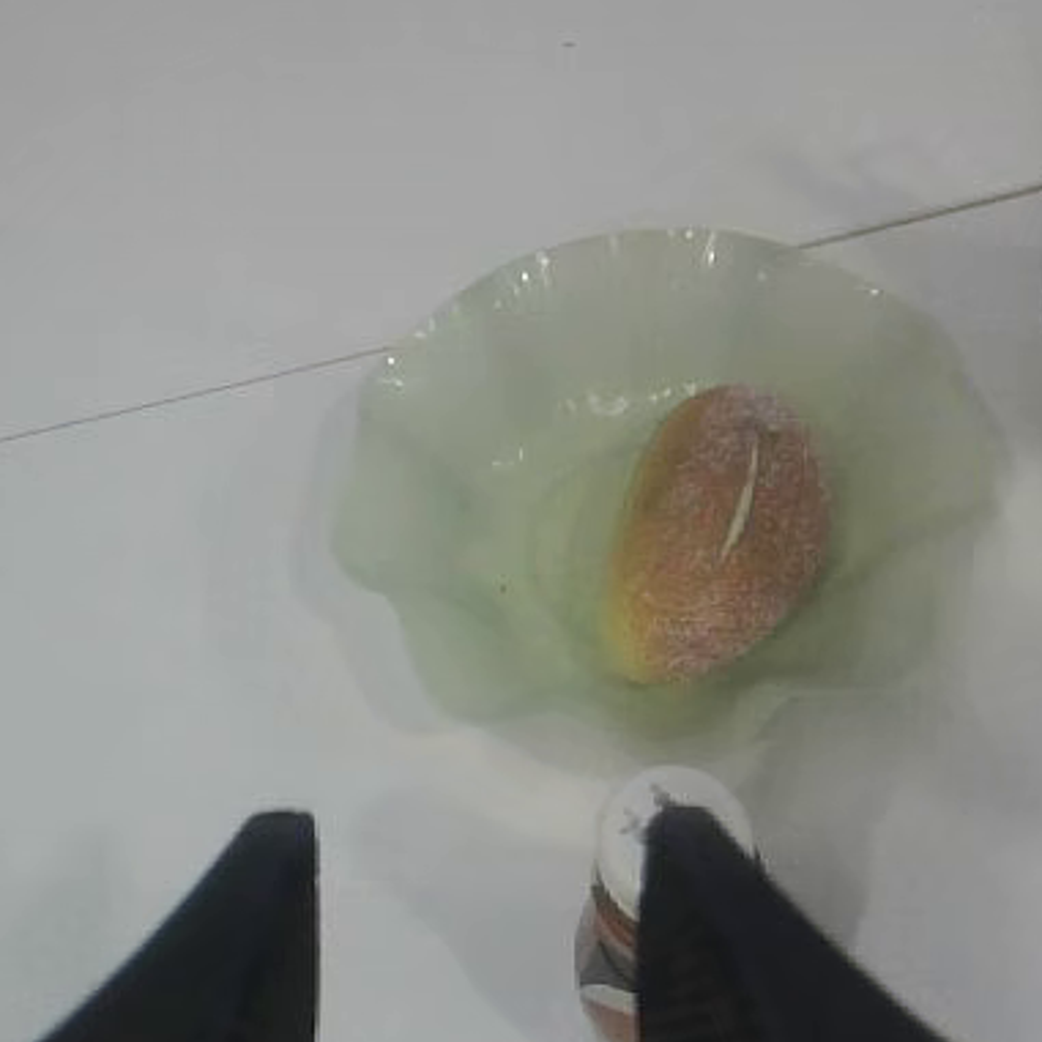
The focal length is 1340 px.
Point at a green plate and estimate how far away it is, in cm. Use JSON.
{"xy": [449, 526], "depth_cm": 49.8}
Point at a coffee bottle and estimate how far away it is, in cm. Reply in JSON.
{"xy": [613, 1024], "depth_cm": 33.1}
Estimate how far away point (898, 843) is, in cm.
42.8
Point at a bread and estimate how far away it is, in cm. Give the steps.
Pixel: (720, 526)
Opposite edges: (677, 682), (768, 398)
Apparent span = √((768 − 677)² + (682 − 398)²) = 298 px
Physical span ≈ 10.2 cm
Depth = focal length × physical span ÷ apparent span = 1340 × 10.2 ÷ 298 = 45.9 cm
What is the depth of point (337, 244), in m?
0.615
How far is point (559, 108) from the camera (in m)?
0.638
